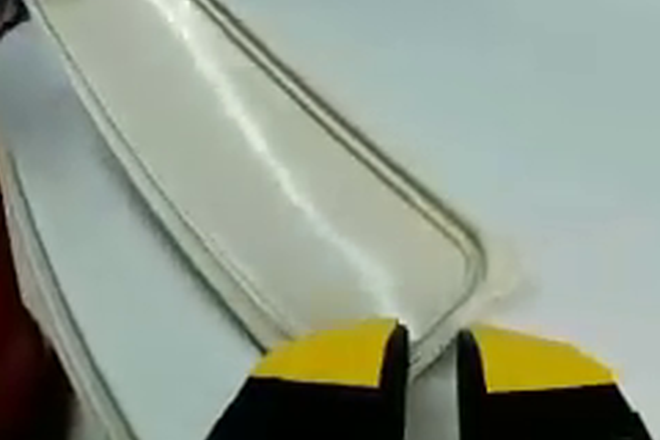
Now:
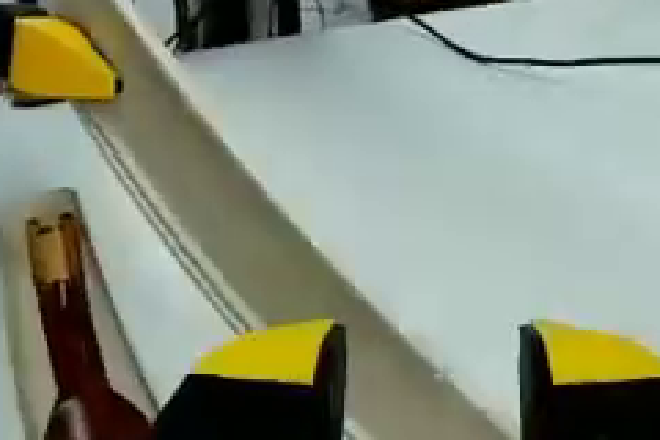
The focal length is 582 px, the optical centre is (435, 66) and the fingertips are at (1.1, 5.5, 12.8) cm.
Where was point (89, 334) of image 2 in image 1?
[3, 249]
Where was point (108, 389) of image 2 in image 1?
[14, 301]
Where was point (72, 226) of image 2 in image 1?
out of view
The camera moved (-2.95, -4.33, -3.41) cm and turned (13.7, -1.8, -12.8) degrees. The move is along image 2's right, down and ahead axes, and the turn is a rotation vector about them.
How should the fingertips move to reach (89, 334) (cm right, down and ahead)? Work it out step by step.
Same point in image 1: (3, 249)
Lens distortion: too large to triangulate
Estimated depth ≈ 18.8 cm
Right of the camera ≈ -14.1 cm
Down from the camera ≈ 10.9 cm
Offset = (right, down, depth) − fingertips = (-14.1, 10.9, 18.8) − (1.1, 5.5, 12.8) = (-15.2, 5.4, 6.0) cm
Is that point where the fingertips would close? no
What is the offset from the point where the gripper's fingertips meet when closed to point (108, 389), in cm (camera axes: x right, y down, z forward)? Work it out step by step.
Same point in image 1: (14, 301)
Lens distortion: too large to triangulate
Estimated depth ≈ 15.0 cm
Right of the camera ≈ -10.9 cm
Down from the camera ≈ 10.8 cm
Offset = (right, down, depth) − fingertips = (-10.9, 10.8, 15.0) − (1.1, 5.5, 12.8) = (-12.0, 5.3, 2.2) cm
Is that point where the fingertips would close? no
